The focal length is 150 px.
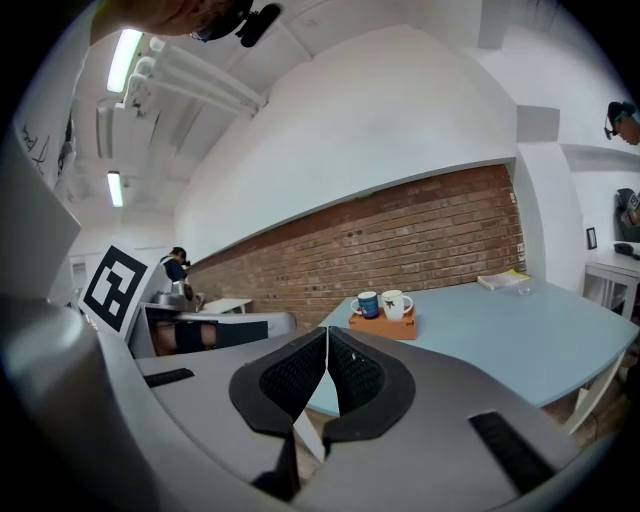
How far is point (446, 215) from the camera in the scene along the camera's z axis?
0.729 metres

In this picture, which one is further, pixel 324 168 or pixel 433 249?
pixel 324 168

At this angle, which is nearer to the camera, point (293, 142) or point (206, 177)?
point (293, 142)

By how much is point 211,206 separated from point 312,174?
1.655 metres

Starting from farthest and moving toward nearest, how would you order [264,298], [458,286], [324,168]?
[264,298]
[324,168]
[458,286]

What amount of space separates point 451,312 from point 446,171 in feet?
2.369

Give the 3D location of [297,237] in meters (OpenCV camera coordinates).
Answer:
(-0.239, -0.152, 1.226)

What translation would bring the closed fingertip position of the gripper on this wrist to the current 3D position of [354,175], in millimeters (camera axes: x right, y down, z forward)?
(172, -530, 721)

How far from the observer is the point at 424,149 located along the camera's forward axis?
2.056 ft

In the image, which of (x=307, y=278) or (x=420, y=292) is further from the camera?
(x=307, y=278)

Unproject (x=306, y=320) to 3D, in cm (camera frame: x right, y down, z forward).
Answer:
(-17.8, 57.2, 127.3)

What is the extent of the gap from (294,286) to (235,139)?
1855 millimetres

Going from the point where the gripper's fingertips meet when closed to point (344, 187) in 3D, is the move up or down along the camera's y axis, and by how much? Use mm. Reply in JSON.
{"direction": "up", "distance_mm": 466}

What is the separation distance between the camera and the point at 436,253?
777 millimetres

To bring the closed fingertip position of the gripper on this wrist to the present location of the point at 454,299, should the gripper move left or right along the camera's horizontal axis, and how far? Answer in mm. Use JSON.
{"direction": "right", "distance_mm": 627}

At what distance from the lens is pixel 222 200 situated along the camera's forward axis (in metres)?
1.548

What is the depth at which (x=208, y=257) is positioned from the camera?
201.3cm

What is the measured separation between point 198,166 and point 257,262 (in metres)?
2.335

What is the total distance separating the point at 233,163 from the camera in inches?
55.39

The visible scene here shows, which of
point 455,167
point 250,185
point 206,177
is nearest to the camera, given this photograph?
point 455,167

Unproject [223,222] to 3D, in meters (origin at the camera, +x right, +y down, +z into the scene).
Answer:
(-1.213, -0.394, 1.560)

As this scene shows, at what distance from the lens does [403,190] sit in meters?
0.827

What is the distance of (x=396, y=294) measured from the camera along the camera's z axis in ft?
1.601

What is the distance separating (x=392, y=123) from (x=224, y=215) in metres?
1.822

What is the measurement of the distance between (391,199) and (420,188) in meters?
0.190

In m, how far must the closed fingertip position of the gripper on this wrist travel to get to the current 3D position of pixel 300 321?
1.340

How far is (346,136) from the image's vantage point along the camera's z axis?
0.815 meters
